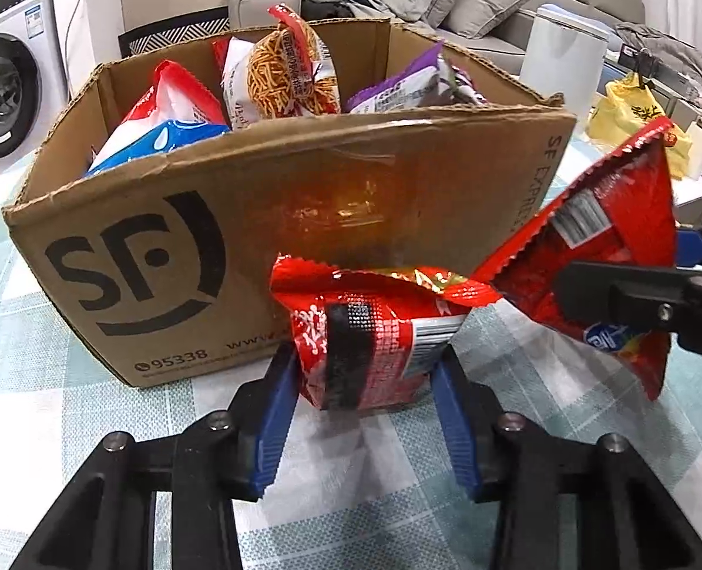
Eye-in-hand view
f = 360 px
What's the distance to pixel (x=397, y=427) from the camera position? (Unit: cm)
~15.7 centimetres

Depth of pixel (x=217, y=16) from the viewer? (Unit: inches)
~49.5 inches

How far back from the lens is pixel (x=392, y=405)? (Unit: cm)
~16.4 centimetres

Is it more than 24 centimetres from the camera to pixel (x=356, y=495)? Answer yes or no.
No

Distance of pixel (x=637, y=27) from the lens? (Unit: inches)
~53.9 inches

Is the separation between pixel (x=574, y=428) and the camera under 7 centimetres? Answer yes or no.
No

